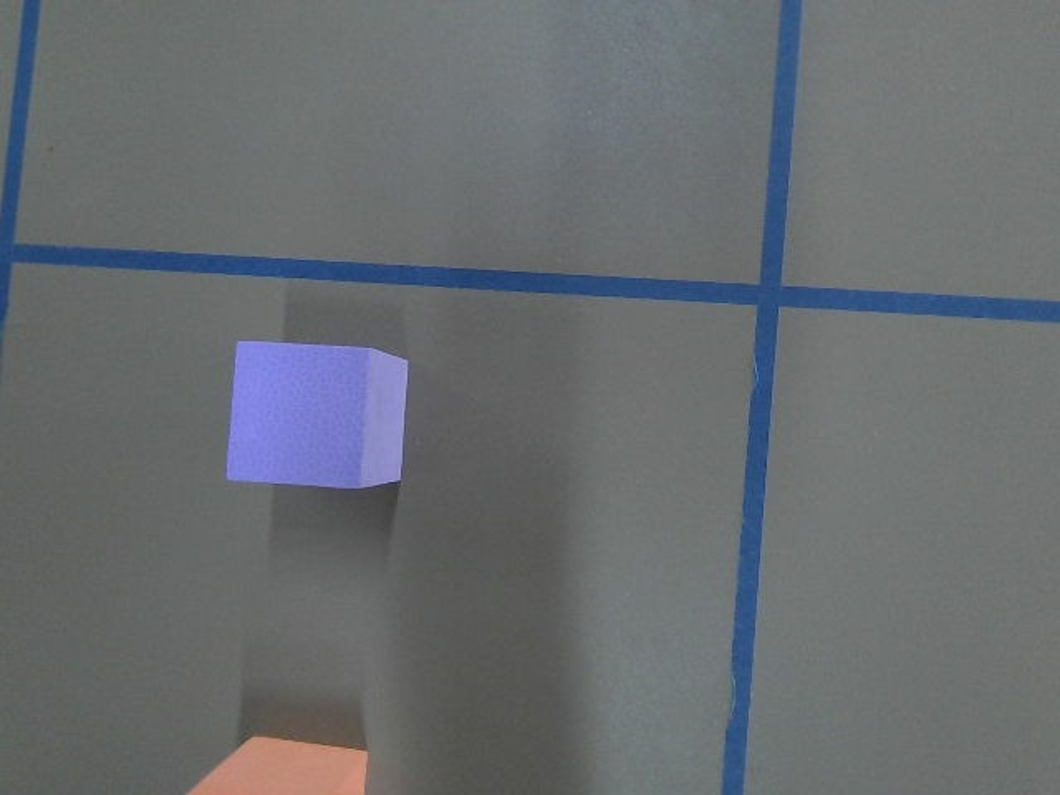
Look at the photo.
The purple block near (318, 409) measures 7.8 cm across.
